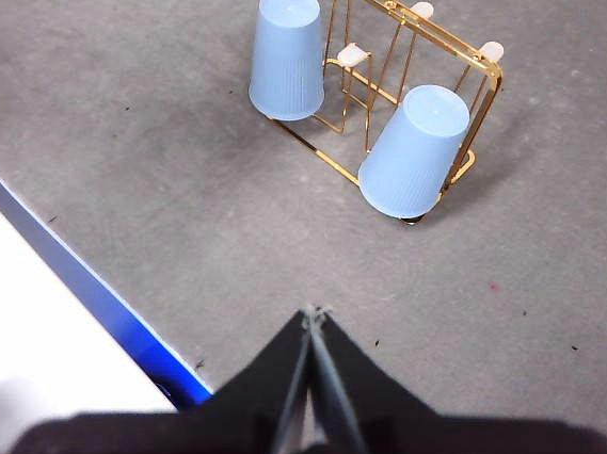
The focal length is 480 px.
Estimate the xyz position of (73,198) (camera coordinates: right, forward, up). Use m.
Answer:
(-0.236, 0.503, 0.029)

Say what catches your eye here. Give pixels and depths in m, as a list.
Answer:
- rack [435,33]: 0.406 m

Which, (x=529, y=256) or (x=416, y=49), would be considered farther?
(x=416, y=49)

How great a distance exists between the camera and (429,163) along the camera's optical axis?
15.81 inches

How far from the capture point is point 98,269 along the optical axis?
0.467m

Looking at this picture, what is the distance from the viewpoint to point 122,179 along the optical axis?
0.517 m

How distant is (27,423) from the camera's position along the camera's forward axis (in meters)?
0.405

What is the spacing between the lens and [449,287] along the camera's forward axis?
47.2 cm

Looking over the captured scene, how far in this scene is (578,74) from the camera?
0.615 m

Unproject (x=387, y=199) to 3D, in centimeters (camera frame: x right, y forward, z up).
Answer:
(7.9, 44.7, 2.5)

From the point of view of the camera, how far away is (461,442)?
0.178ft

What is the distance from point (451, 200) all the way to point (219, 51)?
1.125ft

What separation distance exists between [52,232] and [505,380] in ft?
1.484

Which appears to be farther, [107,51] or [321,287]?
[107,51]

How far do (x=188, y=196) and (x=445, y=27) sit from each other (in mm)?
419

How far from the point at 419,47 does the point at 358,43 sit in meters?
0.080

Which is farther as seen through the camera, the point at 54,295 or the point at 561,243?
the point at 561,243

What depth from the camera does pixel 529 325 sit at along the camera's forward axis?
1.498 feet
